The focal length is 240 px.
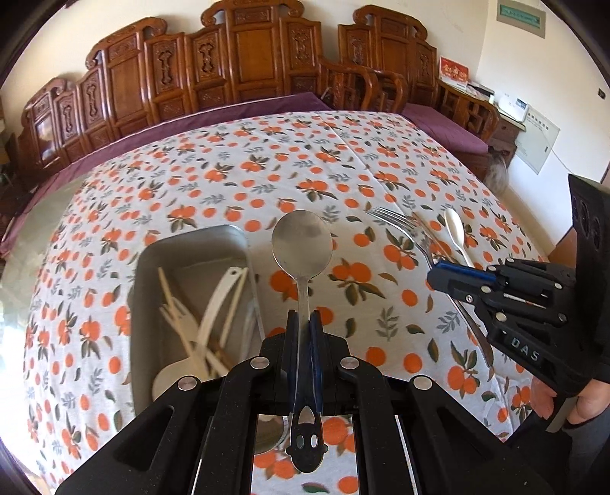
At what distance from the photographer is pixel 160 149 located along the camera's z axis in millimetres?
455

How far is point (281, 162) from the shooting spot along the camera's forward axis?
0.395 m

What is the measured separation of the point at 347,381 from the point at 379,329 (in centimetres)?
16.4

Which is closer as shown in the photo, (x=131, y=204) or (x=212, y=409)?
(x=212, y=409)

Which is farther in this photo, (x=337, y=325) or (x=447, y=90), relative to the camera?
(x=447, y=90)

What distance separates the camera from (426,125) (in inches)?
31.64

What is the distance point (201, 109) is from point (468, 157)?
4.418ft

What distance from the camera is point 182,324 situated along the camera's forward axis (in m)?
0.201

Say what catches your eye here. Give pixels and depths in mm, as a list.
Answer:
- orange-print tablecloth (343, 160): 405 mm
- metal tray (198, 243): 236 mm
- metal spoon (301, 243): 153 mm

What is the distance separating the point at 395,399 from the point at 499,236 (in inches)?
16.18

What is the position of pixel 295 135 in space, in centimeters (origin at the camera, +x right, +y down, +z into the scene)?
(-2.1, -27.2, 46.6)

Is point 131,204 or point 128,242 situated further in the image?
point 131,204

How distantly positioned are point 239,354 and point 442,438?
0.195 metres

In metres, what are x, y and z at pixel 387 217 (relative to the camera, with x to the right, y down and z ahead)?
(0.119, -0.059, 0.317)

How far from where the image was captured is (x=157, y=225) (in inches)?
11.84

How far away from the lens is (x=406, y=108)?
956 mm

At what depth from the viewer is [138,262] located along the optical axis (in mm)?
196

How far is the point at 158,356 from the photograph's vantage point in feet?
0.616
